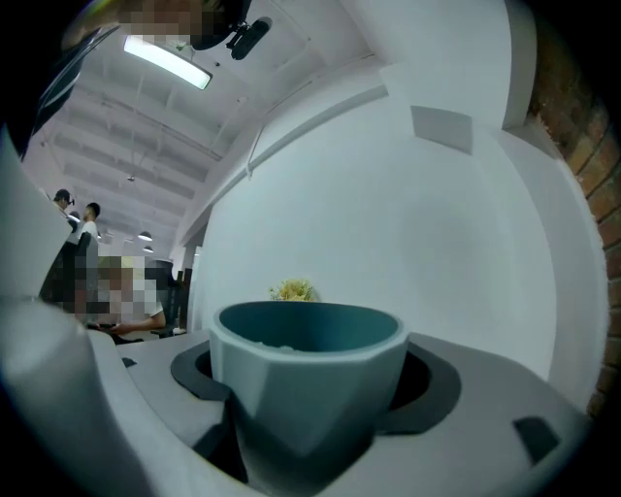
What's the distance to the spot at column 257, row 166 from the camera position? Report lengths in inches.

The spot at column 257, row 166 appears at a camera distance of 47.3 in.

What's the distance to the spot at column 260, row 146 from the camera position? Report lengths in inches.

The spot at column 260, row 146 appears at a camera distance of 46.7 in.

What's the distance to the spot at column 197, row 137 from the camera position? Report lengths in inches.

The spot at column 197, row 137 appears at a camera distance of 72.2 in.

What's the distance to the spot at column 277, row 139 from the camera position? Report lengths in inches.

The spot at column 277, row 139 appears at a camera distance of 39.0 in.

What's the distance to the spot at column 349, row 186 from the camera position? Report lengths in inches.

The spot at column 349, row 186 appears at a camera distance of 22.0 in.

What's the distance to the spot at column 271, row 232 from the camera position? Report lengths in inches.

The spot at column 271, row 232 appears at a camera distance of 30.9 in.

